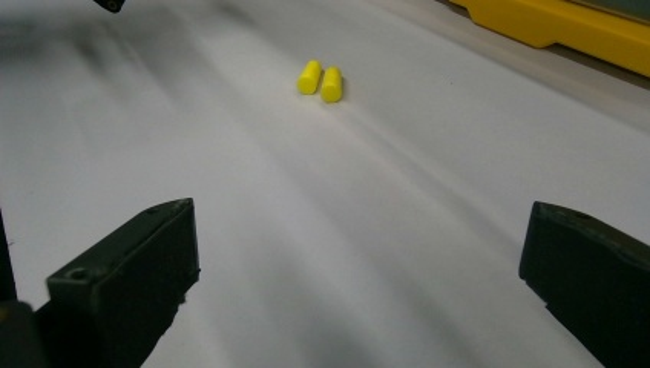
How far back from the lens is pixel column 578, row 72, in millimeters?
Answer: around 190 mm
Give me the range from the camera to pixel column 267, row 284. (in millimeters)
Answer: around 141 mm
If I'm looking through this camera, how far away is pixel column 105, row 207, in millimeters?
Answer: around 177 mm
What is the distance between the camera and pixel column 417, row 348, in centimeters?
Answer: around 12.0 cm
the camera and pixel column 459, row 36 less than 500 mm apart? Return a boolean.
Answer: true
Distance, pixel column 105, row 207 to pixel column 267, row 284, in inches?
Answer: around 4.1 in
